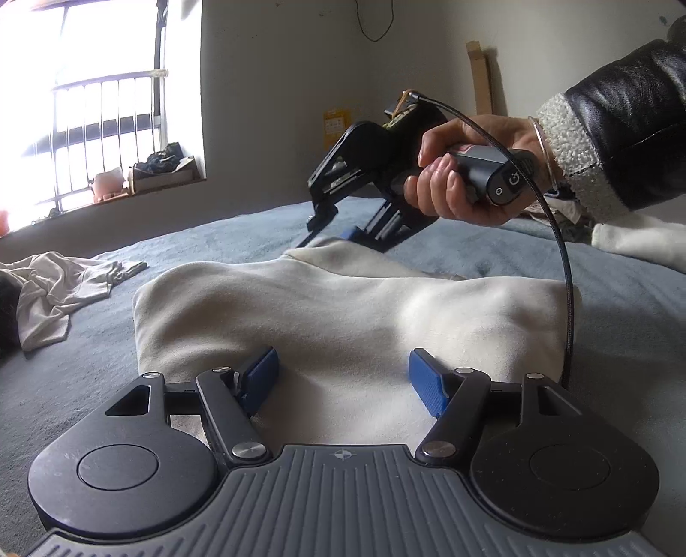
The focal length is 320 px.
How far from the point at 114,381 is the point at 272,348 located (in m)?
0.17

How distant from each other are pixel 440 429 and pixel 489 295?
128 mm

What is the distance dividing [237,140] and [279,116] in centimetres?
28.9

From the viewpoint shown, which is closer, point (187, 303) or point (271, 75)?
point (187, 303)

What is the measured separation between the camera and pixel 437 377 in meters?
0.11

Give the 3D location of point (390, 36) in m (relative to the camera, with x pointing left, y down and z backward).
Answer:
(-0.309, -1.652, -1.673)

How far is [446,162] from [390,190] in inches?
3.04

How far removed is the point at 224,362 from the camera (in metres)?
0.14

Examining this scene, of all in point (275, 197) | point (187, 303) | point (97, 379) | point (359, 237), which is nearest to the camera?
point (187, 303)

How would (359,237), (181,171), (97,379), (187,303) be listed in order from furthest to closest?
(181,171) → (359,237) → (97,379) → (187,303)

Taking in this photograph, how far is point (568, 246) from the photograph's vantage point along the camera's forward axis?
43.9cm

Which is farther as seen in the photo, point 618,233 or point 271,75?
point 271,75

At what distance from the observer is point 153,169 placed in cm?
135.6

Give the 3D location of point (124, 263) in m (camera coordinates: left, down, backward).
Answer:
(0.415, -0.036, -0.502)

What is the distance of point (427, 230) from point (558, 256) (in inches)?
9.58

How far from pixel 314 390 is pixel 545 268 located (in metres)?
0.36

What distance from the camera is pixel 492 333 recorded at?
146 mm

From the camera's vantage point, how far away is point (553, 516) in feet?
0.12

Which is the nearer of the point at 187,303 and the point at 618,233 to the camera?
the point at 187,303

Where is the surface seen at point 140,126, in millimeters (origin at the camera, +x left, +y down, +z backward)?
(1366, -1041, -1640)

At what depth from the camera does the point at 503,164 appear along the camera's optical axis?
0.574 ft

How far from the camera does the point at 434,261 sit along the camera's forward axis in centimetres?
41.3

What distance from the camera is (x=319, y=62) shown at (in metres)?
1.66
